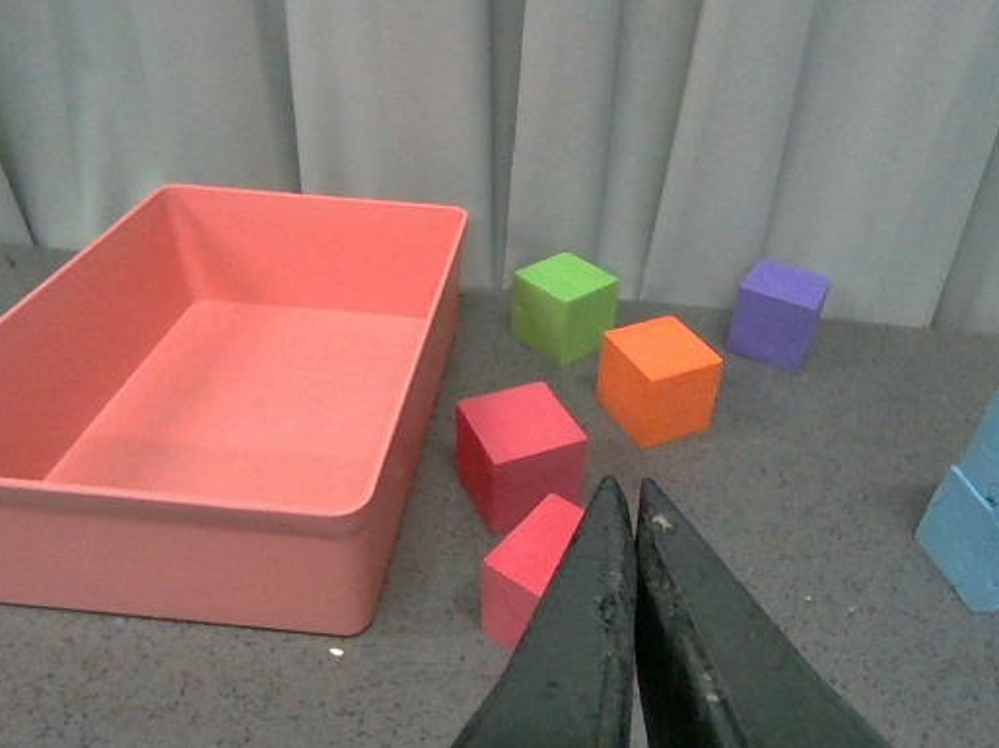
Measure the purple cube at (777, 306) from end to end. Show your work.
Real span ≈ 7.9 cm
Edge pixels: (760, 359), (791, 267)
Span in pixels = √((791 - 760)² + (359 - 267)²) = 97 px
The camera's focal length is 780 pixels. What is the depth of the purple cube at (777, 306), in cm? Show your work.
Depth = focal length × real span / span in pixels = 780 × 7.9 / 97 = 63.5 cm
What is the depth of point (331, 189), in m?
0.676
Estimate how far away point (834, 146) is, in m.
0.613
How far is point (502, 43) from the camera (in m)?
0.608
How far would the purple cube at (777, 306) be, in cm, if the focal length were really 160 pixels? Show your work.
Depth = focal length × real span / span in pixels = 160 × 7.9 / 97 = 13.0 cm
